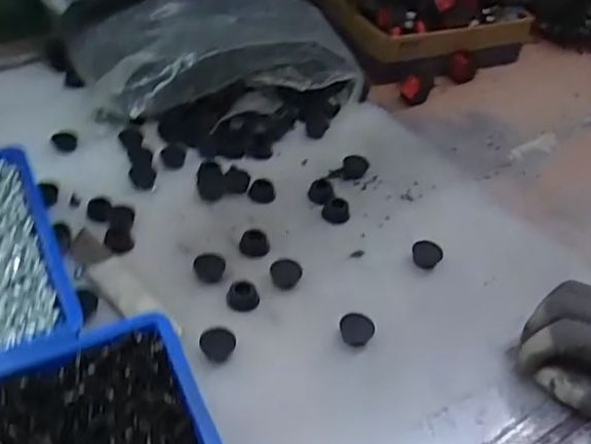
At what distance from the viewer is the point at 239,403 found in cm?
39.1

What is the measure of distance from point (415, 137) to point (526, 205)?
0.416ft

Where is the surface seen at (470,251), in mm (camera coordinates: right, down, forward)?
(147, 25, 501)

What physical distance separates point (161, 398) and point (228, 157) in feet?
0.92

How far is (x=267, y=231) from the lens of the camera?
0.49 m

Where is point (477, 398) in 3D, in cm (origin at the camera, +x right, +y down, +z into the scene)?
(12.4, 12.0, 40.6)

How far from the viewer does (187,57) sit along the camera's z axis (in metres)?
0.52

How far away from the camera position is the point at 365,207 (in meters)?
0.53

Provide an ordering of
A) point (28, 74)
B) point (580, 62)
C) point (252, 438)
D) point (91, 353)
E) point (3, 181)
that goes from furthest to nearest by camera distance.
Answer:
point (580, 62), point (28, 74), point (3, 181), point (252, 438), point (91, 353)

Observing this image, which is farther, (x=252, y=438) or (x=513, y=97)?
(x=513, y=97)

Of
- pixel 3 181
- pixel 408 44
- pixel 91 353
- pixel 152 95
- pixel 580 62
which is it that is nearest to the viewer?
pixel 91 353

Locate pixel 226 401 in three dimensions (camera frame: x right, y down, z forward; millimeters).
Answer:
(-46, 119, 389)

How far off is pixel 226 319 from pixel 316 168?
19.7cm

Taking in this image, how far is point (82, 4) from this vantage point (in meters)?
0.55

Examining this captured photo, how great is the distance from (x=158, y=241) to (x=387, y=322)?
19.0 cm

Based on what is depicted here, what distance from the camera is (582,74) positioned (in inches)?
30.10

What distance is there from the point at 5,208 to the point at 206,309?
16.0 cm

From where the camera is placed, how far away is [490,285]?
48.1 centimetres

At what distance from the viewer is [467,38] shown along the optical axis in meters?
0.69

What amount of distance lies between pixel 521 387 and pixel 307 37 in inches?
14.46

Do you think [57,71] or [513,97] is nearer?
[57,71]

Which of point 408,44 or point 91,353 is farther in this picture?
point 408,44

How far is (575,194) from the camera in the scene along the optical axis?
57.7cm
